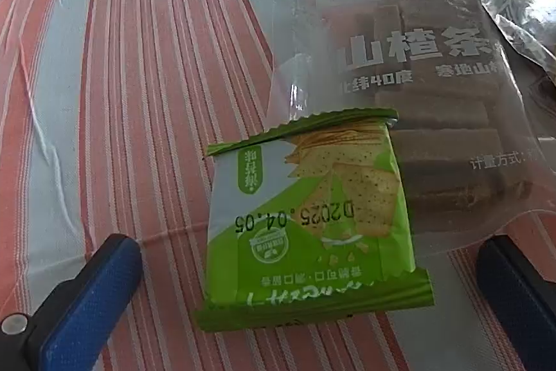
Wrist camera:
Prompt: How wide do my fingers need to spread to hold the green cracker packet at (310, 238)?
A: 5.1 centimetres
B: 9.5 centimetres
Response: A

